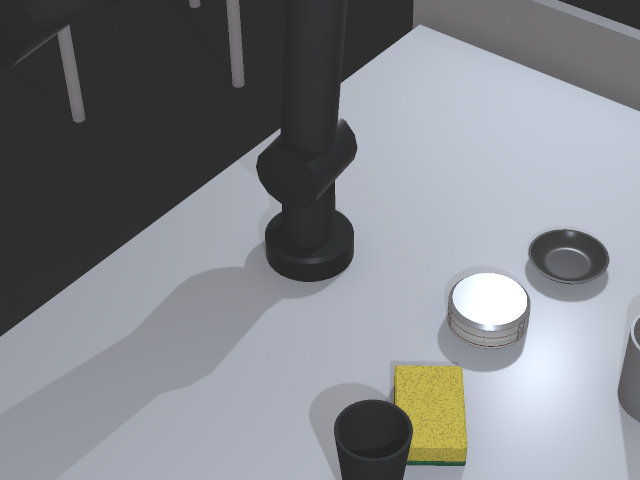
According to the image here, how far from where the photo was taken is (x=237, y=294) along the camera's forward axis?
1361mm

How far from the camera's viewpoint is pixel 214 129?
2.822 m

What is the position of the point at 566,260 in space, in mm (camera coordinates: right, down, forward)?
(272, 23, 1387)

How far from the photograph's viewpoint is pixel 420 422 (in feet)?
3.889

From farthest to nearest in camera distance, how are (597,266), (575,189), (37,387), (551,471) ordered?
(575,189) → (597,266) → (37,387) → (551,471)

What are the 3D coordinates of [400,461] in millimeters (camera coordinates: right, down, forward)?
(69, 191, 1082)

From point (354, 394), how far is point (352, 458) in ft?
0.601

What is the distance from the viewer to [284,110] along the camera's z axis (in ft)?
4.121

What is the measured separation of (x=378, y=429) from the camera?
3.714 feet

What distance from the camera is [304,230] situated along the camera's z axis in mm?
1346

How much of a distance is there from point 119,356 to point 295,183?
0.835ft

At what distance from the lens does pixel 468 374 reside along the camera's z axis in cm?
126.9

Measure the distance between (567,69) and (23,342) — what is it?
0.783 m

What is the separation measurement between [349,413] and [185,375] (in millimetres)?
231

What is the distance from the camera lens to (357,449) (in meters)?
1.143

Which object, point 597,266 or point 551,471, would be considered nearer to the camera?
point 551,471

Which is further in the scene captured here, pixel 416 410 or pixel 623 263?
pixel 623 263
